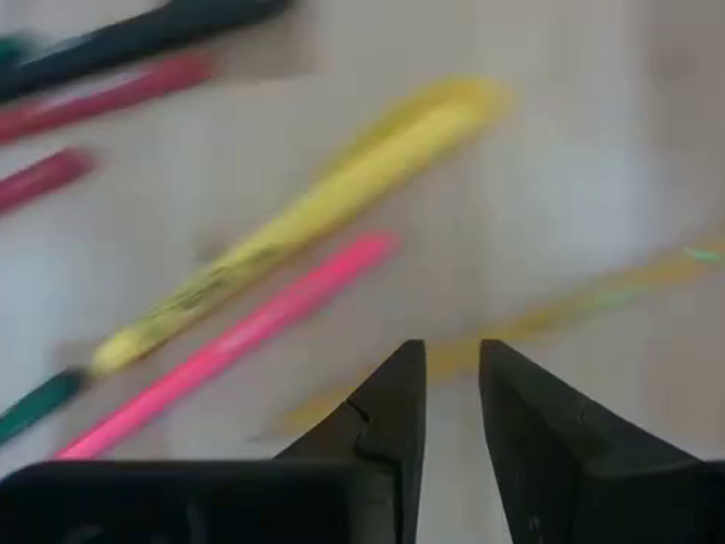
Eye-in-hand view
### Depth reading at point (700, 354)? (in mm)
About 121 mm

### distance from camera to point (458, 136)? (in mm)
About 133 mm

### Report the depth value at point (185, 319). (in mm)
About 148 mm

